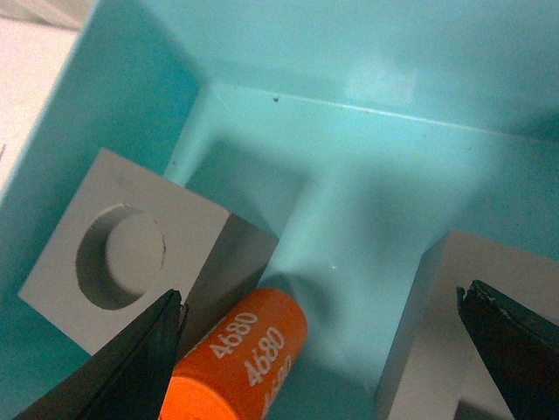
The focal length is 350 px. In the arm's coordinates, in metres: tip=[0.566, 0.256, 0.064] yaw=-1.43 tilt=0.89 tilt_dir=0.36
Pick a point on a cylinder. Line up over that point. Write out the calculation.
Cylinder: pixel (230, 378)
Going straight down, the gripper lands at: (343, 316)
Gap right in the image ≈ -0.043 m
Gap up in the image ≈ -0.029 m
Image right, in the arm's axes = (cos(yaw), sin(yaw)) = (cos(-1.43), sin(-1.43)) = (0.140, -0.990)
Image up, in the arm's axes = (-sin(yaw), cos(yaw)) = (0.990, 0.140)
Move = gap right × image right + gap up × image up = -0.043 × (0.140, -0.990) + (-0.029) × (0.990, 0.140) = (-0.035, 0.039) m
New position = tip + move = (0.566, 0.256) + (-0.035, 0.039) = (0.531, 0.295) m
Distance to move = √((-0.035)² + 0.039²) = 0.052 m
Lined up to begin with (within 0.02 m)? 0.052 ≥ 0.02, so no
